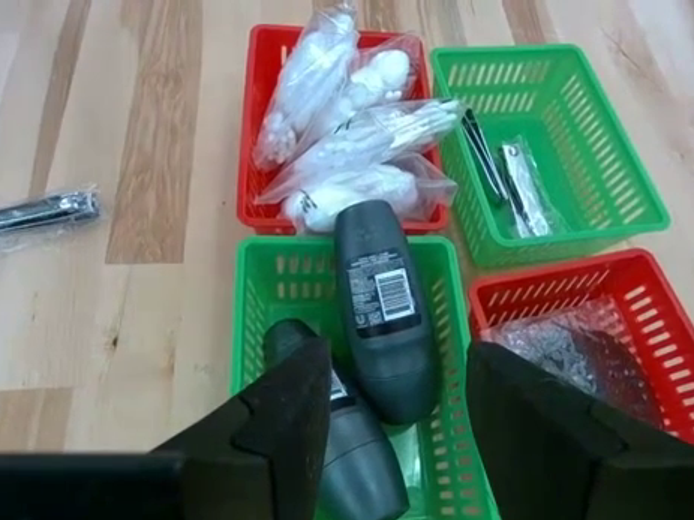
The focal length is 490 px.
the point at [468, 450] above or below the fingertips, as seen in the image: below
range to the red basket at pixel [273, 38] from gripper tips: 27.9 cm
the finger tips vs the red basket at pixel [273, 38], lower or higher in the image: lower
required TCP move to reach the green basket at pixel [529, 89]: 12.3 cm to the right, then 5.8 cm up, then 29.3 cm forward
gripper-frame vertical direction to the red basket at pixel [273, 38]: up
